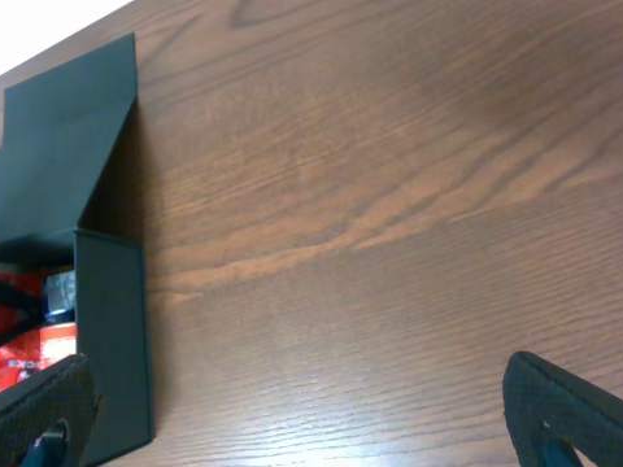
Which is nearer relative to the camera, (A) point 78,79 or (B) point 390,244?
(B) point 390,244

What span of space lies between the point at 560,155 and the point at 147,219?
0.355 meters

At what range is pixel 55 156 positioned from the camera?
419 millimetres

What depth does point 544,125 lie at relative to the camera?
31.2cm

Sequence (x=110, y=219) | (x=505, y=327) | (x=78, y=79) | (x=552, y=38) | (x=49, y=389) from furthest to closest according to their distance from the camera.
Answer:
1. (x=78, y=79)
2. (x=110, y=219)
3. (x=552, y=38)
4. (x=505, y=327)
5. (x=49, y=389)

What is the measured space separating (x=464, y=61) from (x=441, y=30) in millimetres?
35

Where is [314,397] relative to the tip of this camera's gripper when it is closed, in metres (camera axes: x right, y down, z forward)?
(0.006, 0.092, 0.231)

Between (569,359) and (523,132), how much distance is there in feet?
0.528

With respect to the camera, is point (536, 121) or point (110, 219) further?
point (110, 219)

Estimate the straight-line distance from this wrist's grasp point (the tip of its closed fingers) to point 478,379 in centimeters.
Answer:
24.2

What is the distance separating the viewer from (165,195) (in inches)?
15.92

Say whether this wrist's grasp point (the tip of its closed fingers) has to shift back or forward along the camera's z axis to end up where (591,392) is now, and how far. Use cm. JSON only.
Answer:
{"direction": "back", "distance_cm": 2.1}

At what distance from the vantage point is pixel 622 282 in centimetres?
28.0

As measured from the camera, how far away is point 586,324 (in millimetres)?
281

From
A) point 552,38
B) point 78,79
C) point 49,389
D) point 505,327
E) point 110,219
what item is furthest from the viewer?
point 78,79

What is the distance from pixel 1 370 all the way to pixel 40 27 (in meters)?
0.391

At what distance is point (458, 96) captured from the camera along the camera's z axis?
33.4cm

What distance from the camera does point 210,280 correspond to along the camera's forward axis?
372 mm

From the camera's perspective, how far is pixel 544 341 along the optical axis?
0.942 feet

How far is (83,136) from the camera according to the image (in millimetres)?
422

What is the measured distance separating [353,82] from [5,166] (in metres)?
0.389

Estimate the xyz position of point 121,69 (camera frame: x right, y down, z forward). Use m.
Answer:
(-0.211, -0.182, 0.454)

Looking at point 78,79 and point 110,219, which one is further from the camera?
point 78,79

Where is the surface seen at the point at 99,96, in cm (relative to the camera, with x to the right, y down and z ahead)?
(-23.7, -15.3, 45.7)

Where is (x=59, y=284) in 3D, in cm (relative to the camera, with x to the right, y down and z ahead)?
(-22.5, 4.6, 36.3)

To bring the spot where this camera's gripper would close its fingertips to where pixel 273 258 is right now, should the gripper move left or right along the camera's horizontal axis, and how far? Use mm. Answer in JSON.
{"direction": "left", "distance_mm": 29}

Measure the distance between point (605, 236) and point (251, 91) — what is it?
1.009 feet
